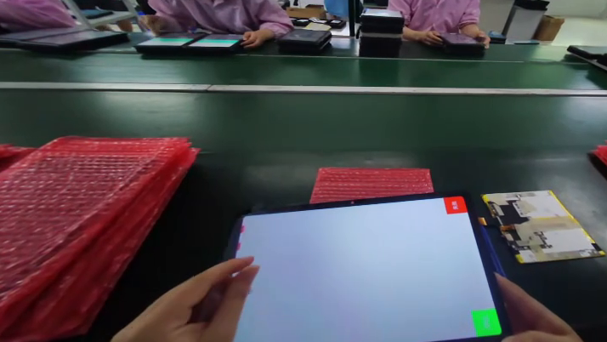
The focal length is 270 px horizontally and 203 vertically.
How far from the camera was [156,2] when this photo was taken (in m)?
1.200

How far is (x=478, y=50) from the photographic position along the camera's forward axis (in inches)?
33.86

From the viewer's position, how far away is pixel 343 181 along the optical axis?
480mm

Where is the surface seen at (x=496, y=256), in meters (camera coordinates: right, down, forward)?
(0.245, 0.152, 0.338)

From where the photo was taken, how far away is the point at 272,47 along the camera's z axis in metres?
0.993

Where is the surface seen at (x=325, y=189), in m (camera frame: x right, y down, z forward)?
(0.037, 0.039, 0.471)

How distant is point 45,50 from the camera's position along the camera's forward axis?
4.403ft

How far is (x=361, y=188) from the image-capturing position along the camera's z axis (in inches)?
18.08

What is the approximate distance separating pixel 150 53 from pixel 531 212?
1.311 m

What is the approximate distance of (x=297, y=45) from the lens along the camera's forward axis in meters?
0.945

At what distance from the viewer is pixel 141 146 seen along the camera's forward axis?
1.668 ft

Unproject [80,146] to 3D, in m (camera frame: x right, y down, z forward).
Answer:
(-0.316, -0.061, 0.526)

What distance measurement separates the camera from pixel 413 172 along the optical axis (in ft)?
1.534

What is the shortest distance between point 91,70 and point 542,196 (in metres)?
1.447

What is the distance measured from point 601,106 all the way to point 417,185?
3.250 feet
